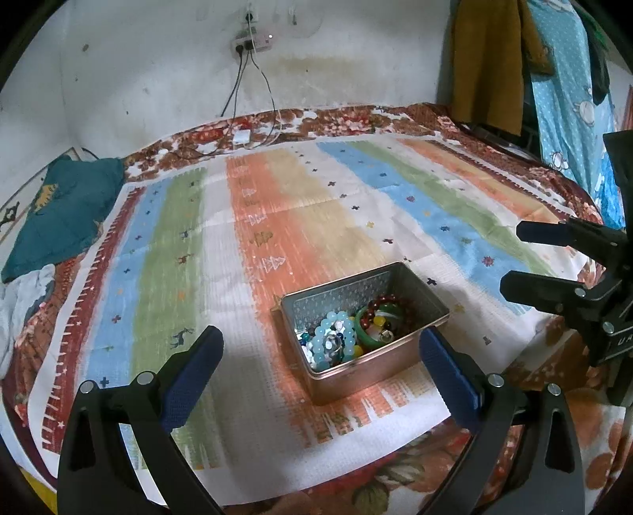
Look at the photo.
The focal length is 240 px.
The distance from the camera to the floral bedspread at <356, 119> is 0.974 metres.
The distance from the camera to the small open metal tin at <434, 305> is 0.218 metres.
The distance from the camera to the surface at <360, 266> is 0.349 metres.
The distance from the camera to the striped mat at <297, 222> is 0.437 metres.
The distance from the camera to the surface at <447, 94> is 1.129 metres.
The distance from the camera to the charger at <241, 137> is 0.859 metres.
